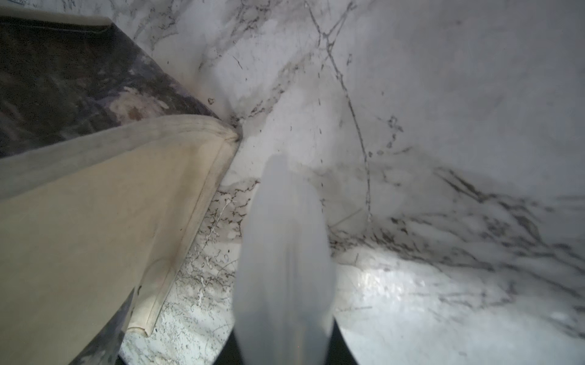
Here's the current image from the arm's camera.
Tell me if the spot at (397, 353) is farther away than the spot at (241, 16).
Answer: No.
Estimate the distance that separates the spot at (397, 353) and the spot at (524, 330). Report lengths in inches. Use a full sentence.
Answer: The spot at (397, 353) and the spot at (524, 330) sit about 2.2 in from each other.
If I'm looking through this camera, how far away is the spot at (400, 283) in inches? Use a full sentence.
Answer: Relative to the camera, the spot at (400, 283) sits at a depth of 4.2 in.
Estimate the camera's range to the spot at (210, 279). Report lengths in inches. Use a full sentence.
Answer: The spot at (210, 279) is at a depth of 7.8 in.
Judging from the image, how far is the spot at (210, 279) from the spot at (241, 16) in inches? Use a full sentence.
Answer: The real-world distance between the spot at (210, 279) and the spot at (241, 16) is approximately 8.2 in.
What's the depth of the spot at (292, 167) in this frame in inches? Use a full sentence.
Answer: In this image, the depth of the spot at (292, 167) is roughly 5.1 in.
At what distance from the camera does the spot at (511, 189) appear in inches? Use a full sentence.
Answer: Looking through the camera, the spot at (511, 189) is about 3.2 in away.
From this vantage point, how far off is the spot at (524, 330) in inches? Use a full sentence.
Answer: The range from the camera to the spot at (524, 330) is 3.3 in.
